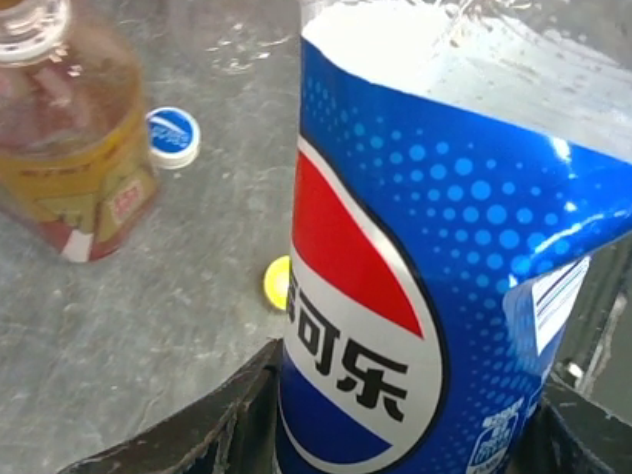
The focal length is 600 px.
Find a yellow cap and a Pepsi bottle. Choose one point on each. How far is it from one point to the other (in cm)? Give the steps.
Yellow cap: at (272, 280), depth ~ 32.9 cm
Pepsi bottle: at (532, 76), depth ~ 7.5 cm
Offset in the image plane ~ 9.2 cm
Depth offset = 32.9 - 7.5 = 25.4 cm
Straight-line distance = sqrt(offset in the image plane**2 + depth offset**2) = sqrt(9.2**2 + 25.4**2) = 27.0 cm
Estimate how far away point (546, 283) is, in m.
0.082
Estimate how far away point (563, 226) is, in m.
0.073
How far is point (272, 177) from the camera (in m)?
0.350
